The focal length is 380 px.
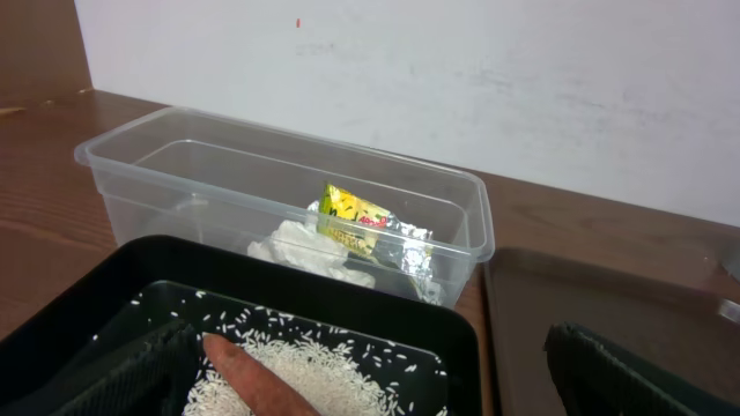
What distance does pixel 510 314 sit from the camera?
1.125ft

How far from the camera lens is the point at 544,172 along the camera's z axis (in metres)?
0.602

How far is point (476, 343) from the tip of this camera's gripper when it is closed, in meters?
0.185

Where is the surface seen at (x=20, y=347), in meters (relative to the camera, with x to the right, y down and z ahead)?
(-0.197, 0.077, 0.208)

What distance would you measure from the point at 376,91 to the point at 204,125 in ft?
0.910

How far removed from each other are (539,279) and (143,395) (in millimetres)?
391

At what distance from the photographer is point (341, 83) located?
57.5 centimetres

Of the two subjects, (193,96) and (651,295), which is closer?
(651,295)

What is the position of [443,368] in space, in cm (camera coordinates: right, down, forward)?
(5.3, 12.0, 28.1)

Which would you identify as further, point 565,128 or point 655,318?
point 565,128

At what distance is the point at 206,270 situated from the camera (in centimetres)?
29.7

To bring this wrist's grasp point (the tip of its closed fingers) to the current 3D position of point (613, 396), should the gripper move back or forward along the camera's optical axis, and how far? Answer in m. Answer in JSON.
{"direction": "back", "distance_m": 0.027}

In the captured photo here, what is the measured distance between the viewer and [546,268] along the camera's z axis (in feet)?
1.342

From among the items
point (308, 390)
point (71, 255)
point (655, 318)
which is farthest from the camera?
point (655, 318)

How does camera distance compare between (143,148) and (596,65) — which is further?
(596,65)

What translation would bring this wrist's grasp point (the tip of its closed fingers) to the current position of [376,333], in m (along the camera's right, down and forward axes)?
(0.004, 0.064, 0.199)

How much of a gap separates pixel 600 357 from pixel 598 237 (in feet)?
1.622

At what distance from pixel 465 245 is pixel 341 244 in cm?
10.9

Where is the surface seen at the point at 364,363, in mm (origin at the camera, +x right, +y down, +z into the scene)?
(-6, 113, 273)

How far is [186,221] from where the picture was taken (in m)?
0.305

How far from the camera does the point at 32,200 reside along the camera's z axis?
375 millimetres

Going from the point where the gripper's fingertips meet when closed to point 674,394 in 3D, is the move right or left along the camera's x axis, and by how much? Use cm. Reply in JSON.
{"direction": "right", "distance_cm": 5.0}

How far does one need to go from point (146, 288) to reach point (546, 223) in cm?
46.5

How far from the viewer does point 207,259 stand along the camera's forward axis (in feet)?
0.959

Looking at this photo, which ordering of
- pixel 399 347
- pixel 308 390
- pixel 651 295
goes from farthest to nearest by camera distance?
pixel 651 295 → pixel 399 347 → pixel 308 390

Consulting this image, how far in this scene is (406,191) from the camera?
37.5cm

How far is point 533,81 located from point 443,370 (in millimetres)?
435
